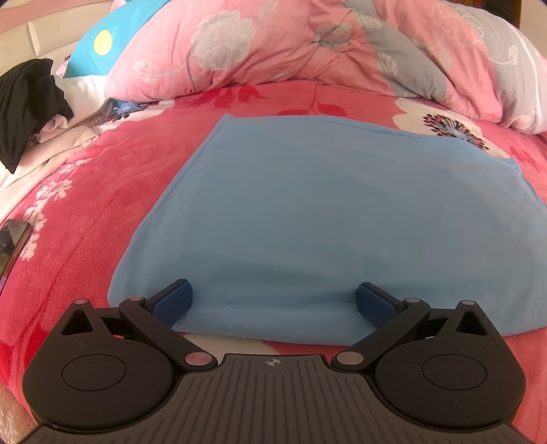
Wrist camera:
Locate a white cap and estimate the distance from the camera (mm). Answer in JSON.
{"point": null, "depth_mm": null}

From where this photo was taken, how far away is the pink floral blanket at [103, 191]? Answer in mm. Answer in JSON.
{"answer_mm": 209}

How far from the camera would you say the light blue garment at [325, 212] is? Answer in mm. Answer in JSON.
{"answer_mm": 183}

